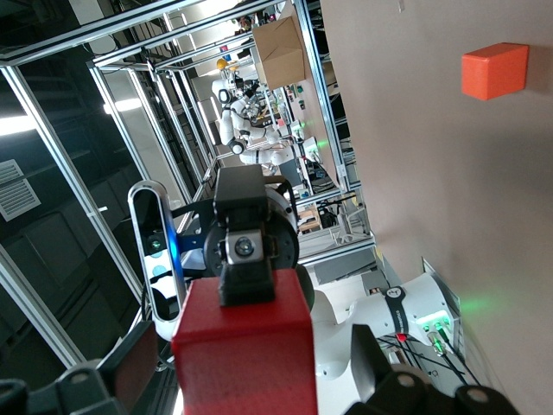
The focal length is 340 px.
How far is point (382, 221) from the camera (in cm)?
132.4
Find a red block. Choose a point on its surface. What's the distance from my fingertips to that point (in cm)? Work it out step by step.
Where the fingertips would meet: at (256, 330), depth: about 16.4 cm
Red block: at (244, 358), depth: about 12.6 cm
Ahead = object depth - fingertip depth = 12.6 - 16.4 = -3.8 cm
Right of the fingertips: about -0.2 cm
Down from the fingertips: about -0.3 cm
Total distance = sqrt(ahead^2 + right^2 + down^2) = sqrt((-3.8)^2 + (-0.2)^2 + (-0.3)^2) = 3.8 cm
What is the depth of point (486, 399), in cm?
9.3
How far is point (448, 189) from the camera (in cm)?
67.6
